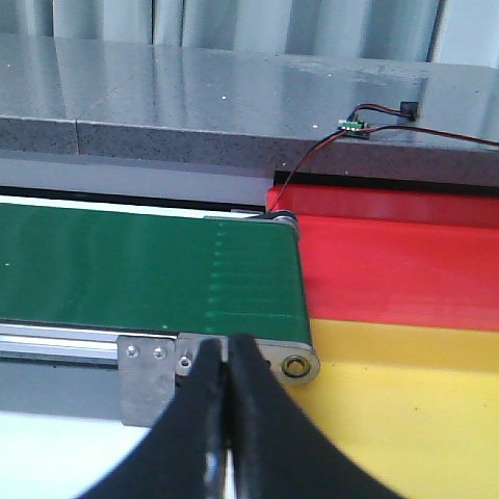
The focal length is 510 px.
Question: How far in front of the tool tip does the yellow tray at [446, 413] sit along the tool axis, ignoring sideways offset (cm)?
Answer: About 17.7 cm.

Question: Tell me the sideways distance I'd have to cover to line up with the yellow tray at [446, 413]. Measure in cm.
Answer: 14.1 cm to the right.

